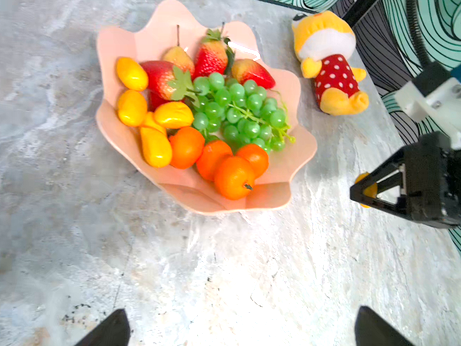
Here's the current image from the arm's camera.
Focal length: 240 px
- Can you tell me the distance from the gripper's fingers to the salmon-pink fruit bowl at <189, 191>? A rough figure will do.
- 15 cm
